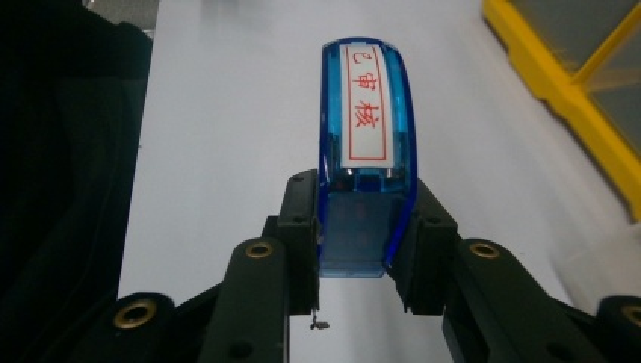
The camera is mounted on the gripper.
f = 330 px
In this picture, how far from the camera is the point at [219, 123] (inches)?
10.5 inches
Looking at this photo, what's the depth of the small blue translucent stamp (inches)?
2.9 inches
I want to know how far the point at [274, 257] is from the camera. Answer in inches.
2.7 inches
